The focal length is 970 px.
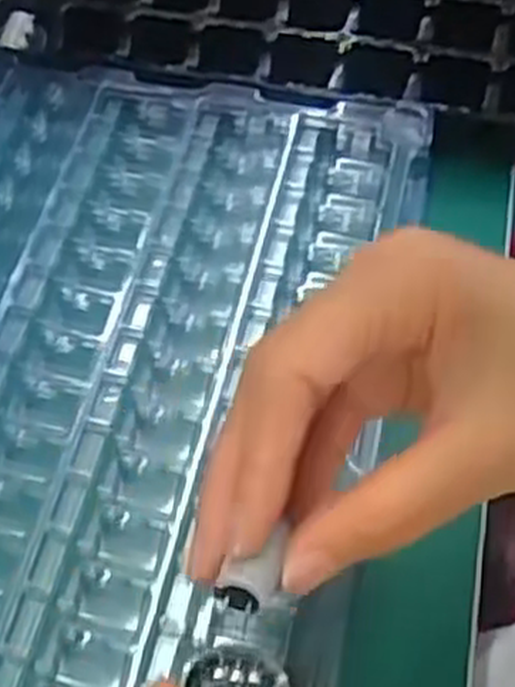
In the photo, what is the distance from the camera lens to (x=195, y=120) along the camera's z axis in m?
0.406

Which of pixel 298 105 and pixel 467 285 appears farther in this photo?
pixel 298 105

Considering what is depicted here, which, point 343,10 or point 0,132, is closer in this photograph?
point 0,132

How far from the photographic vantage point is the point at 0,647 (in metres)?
0.285

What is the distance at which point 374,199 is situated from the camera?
1.255ft

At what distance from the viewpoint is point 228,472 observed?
0.219 meters

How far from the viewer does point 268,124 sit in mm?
405

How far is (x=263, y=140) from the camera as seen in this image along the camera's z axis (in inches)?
15.87

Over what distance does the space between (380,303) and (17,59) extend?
0.886ft

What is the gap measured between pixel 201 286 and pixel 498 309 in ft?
0.536

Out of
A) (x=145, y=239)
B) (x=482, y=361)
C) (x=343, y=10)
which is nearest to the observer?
(x=482, y=361)

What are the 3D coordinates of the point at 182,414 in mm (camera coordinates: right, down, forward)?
(-26, 24, 332)

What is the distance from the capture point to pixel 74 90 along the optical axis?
0.415 meters

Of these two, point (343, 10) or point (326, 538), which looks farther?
point (343, 10)

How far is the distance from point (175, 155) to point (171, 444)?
0.134 metres

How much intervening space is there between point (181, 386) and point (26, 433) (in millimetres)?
56

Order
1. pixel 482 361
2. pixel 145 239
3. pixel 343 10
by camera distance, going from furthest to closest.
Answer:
pixel 343 10 → pixel 145 239 → pixel 482 361

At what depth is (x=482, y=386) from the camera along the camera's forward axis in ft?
0.723

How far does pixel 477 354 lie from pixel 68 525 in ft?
0.495

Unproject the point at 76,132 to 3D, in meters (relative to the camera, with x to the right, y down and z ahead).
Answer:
(-0.076, -0.089, 0.405)

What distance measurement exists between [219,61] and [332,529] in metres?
0.271

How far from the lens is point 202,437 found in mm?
325

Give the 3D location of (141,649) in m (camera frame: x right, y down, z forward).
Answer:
(-0.034, 0.090, 0.286)
